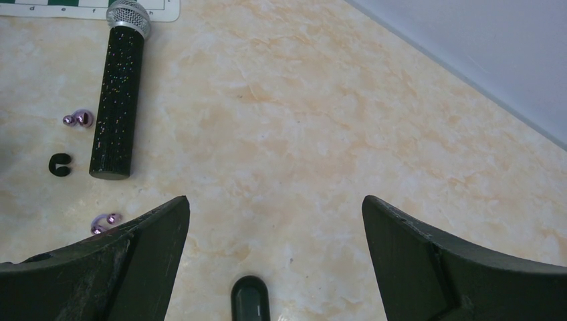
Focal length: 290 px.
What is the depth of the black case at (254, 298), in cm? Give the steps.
Physical span ≈ 3.8 cm
Opposite edges: (231, 298), (268, 298)
Apparent span = 268 - 231 = 37 px
Depth = focal length × physical span / apparent span = 290 × 3.8 / 37 = 29.8 cm
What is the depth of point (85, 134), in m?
0.342
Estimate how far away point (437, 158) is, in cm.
42.0
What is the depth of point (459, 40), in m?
0.460
